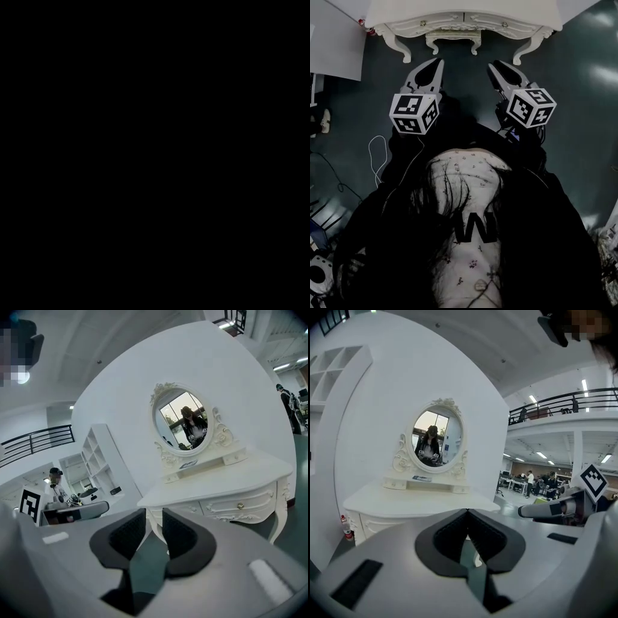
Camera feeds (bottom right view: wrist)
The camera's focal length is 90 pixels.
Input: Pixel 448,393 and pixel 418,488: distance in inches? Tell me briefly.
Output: Estimated: 35.9 inches.
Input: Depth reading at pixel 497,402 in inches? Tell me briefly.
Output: 42.7 inches.
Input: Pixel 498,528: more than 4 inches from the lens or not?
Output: no
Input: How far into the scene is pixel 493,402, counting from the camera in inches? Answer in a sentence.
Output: Its depth is about 41.1 inches.
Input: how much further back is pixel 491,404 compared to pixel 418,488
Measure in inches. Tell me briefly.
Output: By about 13.9 inches.
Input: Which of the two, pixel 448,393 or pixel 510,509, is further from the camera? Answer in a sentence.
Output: Pixel 510,509 is further.
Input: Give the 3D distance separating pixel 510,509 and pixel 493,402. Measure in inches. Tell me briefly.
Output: Close to 119.9 inches.
